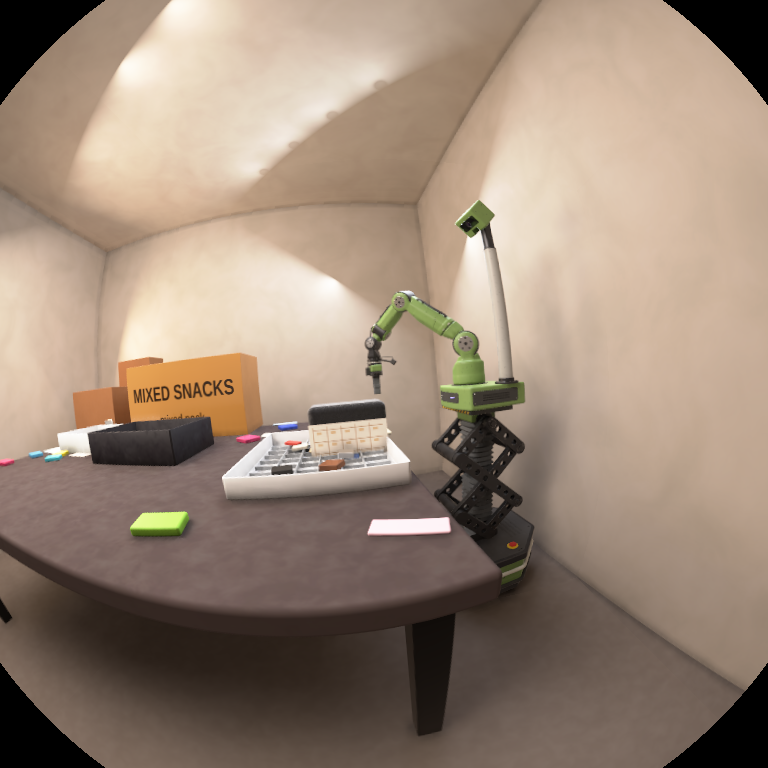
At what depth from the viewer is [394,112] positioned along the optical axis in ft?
4.273

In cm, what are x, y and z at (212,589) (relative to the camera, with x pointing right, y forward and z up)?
(-23.5, 27.0, -28.1)

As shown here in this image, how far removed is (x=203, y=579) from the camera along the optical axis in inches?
11.30

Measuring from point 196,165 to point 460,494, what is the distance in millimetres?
3354

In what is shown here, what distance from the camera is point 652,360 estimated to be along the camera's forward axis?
62.1 centimetres

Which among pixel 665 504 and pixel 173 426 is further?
pixel 173 426

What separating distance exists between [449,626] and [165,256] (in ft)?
11.317

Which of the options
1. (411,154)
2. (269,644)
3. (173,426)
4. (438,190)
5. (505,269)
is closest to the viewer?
(269,644)

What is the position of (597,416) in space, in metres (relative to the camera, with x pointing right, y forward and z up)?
(0.824, 0.886, -0.125)

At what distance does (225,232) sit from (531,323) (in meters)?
2.798

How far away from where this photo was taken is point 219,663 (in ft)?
1.823

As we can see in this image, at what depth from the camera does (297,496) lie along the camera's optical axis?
2.003 ft

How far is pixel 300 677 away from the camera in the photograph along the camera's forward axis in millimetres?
572

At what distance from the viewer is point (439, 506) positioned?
0.525 m

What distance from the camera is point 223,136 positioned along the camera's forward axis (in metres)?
1.225

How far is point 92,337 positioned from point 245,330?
1975mm

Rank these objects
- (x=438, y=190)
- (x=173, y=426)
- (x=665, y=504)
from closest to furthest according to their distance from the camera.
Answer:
1. (x=665, y=504)
2. (x=173, y=426)
3. (x=438, y=190)

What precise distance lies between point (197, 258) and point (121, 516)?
269.6 centimetres

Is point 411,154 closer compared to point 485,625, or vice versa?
point 485,625

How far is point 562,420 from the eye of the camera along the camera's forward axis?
109.2 centimetres

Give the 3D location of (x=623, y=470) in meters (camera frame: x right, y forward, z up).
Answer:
(0.865, 0.745, -0.313)

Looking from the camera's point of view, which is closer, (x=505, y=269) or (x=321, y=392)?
(x=505, y=269)

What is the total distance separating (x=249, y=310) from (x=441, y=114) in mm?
2256
